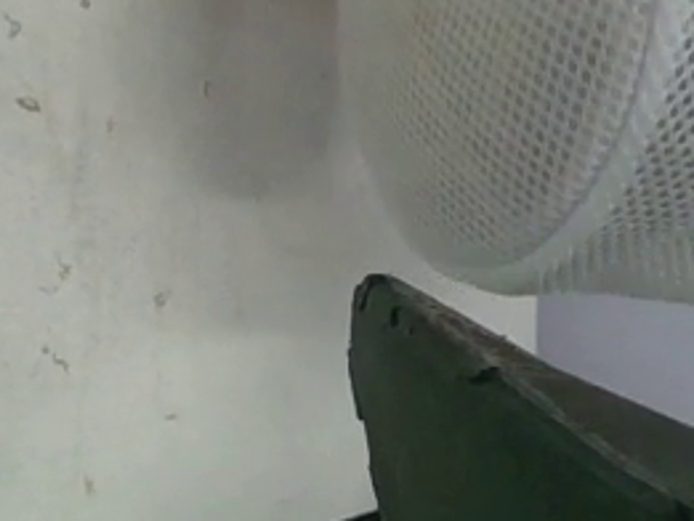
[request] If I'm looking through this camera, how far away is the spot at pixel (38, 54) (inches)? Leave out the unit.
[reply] 13.3
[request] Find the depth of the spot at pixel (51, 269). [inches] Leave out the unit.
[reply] 13.7
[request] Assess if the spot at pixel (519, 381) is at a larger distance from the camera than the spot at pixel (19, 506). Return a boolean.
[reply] False
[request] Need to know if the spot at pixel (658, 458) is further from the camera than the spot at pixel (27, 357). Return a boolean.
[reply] False
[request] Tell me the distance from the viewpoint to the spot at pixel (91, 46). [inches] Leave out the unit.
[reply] 14.3
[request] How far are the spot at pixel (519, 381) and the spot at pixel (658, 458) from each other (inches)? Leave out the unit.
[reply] 0.7
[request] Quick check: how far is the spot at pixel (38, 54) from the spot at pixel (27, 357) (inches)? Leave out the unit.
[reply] 3.6
